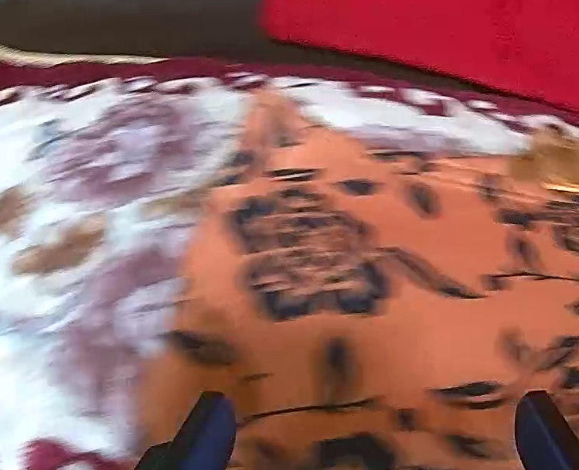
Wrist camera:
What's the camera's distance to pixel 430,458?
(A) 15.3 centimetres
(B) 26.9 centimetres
(A) 15.3 centimetres
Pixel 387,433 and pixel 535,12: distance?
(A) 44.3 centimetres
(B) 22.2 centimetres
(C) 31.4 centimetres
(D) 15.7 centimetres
(A) 44.3 centimetres
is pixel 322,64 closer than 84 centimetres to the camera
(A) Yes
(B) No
(A) Yes
